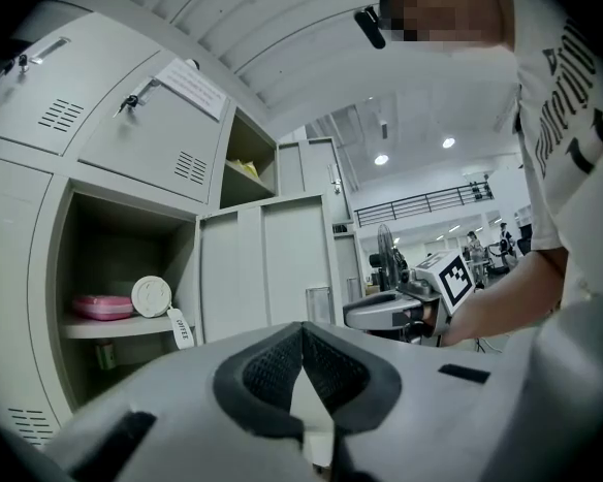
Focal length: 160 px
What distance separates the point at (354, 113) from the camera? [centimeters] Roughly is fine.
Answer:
343 cm.
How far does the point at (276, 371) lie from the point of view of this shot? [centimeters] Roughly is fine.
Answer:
7 cm.
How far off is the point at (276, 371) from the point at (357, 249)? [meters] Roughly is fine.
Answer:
0.48 m.
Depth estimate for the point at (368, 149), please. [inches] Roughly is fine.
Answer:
184 in.
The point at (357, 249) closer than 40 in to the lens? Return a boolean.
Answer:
True
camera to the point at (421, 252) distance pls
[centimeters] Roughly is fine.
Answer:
533 cm.
